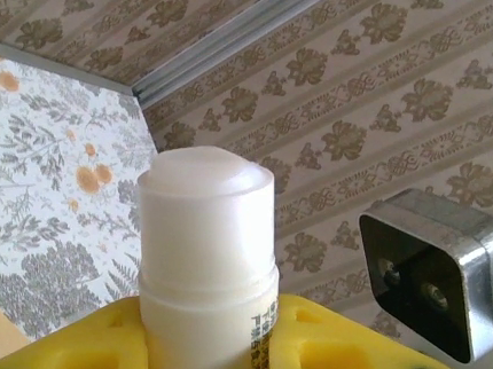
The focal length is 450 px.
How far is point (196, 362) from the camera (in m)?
0.07
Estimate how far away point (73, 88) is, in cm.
67.2
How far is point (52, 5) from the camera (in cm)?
58.1
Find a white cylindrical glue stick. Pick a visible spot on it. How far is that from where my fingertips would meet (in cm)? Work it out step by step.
Where the fingertips would meet: at (208, 322), depth ≈ 9.4 cm
White cylindrical glue stick: at (208, 201), depth ≈ 6.6 cm
Ahead = object depth − fingertip depth = 6.6 − 9.4 = -2.8 cm
Right of the fingertips ≈ -0.1 cm
Down from the fingertips ≈ -2.8 cm
Total distance = √(ahead² + right² + down²) = √((-2.8)² + (-0.1)² + (-2.8)²) = 4.0 cm
